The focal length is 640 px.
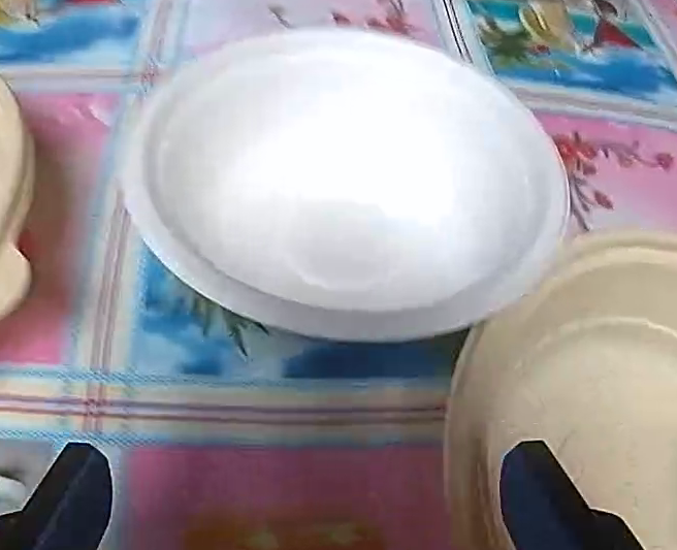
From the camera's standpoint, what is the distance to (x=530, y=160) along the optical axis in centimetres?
18.9

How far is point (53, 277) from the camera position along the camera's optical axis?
198 millimetres

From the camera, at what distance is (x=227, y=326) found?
7.79 inches

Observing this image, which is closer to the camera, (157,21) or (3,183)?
(3,183)

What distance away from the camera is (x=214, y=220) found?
20.2 cm

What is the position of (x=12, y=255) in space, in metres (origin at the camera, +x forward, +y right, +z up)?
(0.150, -0.084, 0.005)

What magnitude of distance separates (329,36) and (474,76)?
0.05m

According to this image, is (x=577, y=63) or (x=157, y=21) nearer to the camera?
(x=157, y=21)

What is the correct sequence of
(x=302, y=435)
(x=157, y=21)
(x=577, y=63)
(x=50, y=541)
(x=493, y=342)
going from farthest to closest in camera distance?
(x=577, y=63) → (x=157, y=21) → (x=302, y=435) → (x=493, y=342) → (x=50, y=541)

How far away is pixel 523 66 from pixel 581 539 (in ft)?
0.85

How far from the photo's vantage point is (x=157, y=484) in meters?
0.17

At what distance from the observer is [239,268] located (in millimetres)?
198

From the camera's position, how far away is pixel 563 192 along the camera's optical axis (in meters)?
0.18

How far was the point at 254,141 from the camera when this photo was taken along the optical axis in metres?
0.21

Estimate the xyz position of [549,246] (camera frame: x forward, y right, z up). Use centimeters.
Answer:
(16.8, 5.8, 0.8)

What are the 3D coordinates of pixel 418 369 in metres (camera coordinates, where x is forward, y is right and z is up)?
(0.199, 0.025, -0.030)

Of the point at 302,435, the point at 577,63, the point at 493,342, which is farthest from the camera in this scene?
the point at 577,63

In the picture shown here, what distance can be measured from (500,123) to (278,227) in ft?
0.27

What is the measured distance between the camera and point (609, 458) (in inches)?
7.49

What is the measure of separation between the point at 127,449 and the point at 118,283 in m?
0.06

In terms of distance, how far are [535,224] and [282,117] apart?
9.1cm

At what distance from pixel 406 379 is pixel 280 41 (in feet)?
0.40
